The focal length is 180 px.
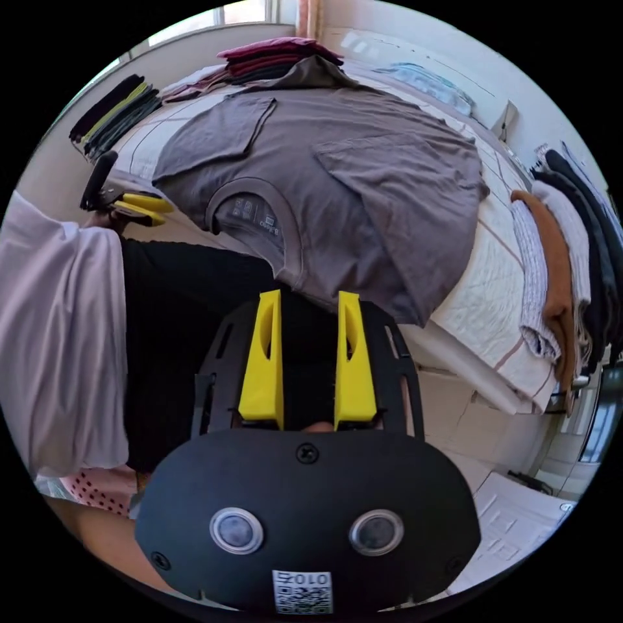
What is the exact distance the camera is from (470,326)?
0.602ft

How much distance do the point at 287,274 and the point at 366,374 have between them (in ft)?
0.516

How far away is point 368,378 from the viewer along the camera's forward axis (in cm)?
7.0

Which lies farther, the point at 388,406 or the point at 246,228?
the point at 246,228

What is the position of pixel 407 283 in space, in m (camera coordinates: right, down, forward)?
(0.103, -0.036, 0.178)

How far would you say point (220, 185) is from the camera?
0.660ft

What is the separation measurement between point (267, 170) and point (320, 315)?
194 mm

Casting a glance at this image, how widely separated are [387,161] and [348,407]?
27.0 centimetres

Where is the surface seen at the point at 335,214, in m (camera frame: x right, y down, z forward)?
(0.026, -0.108, 0.173)

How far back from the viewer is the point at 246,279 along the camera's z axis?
0.202 meters

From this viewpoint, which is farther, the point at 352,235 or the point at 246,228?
the point at 246,228

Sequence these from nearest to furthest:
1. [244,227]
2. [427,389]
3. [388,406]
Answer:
[388,406]
[244,227]
[427,389]

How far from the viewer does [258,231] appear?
0.234 metres

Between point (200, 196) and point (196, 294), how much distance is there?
0.183 m

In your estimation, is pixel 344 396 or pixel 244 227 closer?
pixel 344 396

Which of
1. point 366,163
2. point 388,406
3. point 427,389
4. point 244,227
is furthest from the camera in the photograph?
point 427,389

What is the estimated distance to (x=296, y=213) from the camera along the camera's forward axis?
7.31 inches

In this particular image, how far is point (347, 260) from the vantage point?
0.620ft

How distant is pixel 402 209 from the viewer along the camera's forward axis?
16.2 cm

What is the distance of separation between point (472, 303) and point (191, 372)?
34.4 cm

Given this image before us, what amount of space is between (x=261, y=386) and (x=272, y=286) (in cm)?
16.2

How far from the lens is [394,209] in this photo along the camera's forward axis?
0.163 metres

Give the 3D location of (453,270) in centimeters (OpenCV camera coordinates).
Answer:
(16.0, -5.2, 16.4)
